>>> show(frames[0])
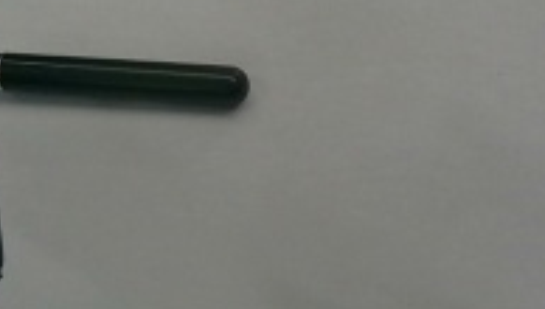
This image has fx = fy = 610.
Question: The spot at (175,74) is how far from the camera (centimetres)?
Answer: 17.7

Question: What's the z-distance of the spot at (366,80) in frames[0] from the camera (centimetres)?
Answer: 18.9

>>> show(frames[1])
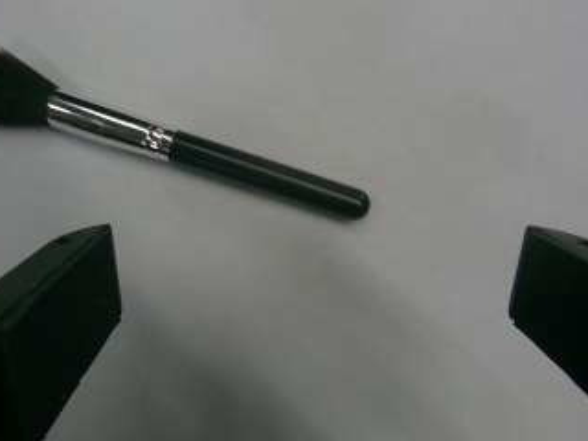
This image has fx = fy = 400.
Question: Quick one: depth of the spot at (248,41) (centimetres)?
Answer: 15.8

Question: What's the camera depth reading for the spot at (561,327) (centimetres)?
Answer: 8.2

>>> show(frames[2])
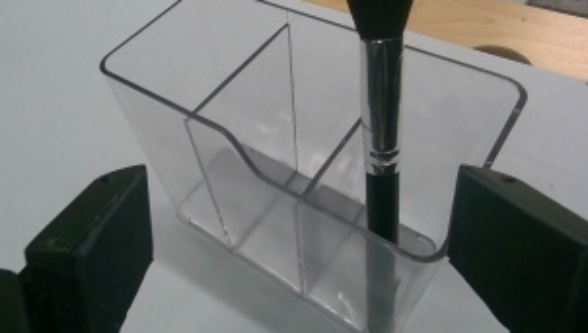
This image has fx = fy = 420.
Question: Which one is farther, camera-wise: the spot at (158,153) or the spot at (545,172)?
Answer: spot at (545,172)

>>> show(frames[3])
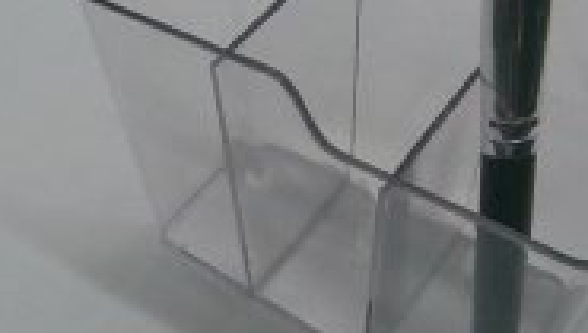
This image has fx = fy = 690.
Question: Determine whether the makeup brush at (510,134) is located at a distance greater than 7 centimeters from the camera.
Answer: yep

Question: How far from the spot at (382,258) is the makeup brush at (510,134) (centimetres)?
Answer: 3.8

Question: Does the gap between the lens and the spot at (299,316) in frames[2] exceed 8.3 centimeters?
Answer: yep

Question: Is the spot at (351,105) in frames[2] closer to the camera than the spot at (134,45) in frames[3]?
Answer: nope

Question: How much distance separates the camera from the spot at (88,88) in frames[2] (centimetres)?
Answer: 29.0

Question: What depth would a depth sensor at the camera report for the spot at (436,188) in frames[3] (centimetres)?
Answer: 17.2

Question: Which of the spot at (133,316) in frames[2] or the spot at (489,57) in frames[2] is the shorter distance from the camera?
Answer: spot at (133,316) in frames[2]

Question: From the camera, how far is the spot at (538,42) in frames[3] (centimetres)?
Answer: 15.1

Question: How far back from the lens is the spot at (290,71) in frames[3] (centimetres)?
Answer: 17.8

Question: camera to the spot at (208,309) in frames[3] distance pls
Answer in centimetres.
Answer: 21.6

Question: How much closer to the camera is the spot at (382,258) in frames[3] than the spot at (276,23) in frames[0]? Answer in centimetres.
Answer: 4.3

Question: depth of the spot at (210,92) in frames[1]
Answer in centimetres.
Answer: 15.4

